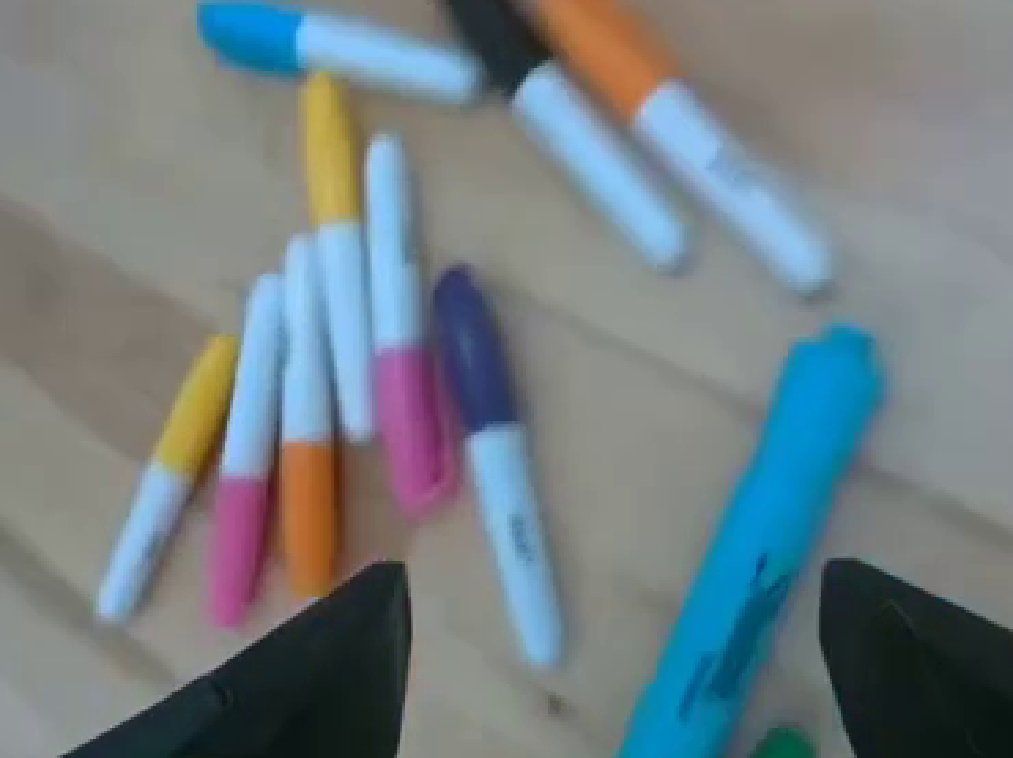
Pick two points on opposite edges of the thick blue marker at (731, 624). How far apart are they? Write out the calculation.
Actual span ≈ 1.7 cm
Endpoints: (684, 604), (770, 641)
Span in the image = √((770 - 684)² + (641 - 604)²) = 94 px
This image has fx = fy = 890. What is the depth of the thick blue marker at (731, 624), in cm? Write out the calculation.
Distance from the camera = focal length · actual span / span in the image = 890 · 1.7 / 94 = 16.1 cm
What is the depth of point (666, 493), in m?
0.18
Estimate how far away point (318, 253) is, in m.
0.21
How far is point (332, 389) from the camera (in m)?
0.22
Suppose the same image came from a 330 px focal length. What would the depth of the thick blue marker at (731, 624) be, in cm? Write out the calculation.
Distance from the camera = focal length · actual span / span in the image = 330 · 1.7 / 94 = 6.0 cm
